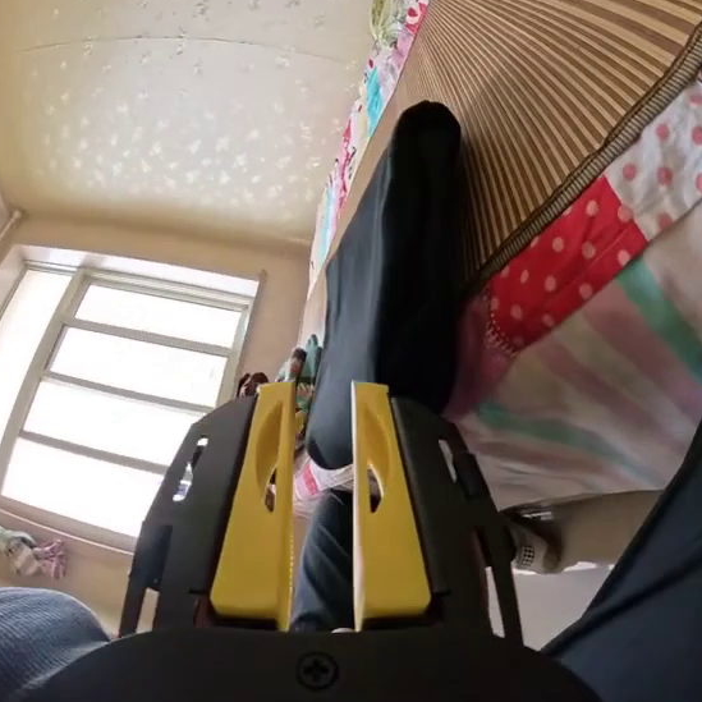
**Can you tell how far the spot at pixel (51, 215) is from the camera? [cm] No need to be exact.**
Roughly 208 cm.

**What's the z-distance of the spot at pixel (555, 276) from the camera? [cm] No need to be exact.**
Roughly 19 cm.

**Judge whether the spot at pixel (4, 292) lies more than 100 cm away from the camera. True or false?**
True.

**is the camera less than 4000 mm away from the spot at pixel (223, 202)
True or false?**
True.

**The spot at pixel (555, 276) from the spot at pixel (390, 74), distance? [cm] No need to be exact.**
Roughly 106 cm.

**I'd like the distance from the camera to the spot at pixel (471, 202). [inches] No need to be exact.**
Roughly 12 in.

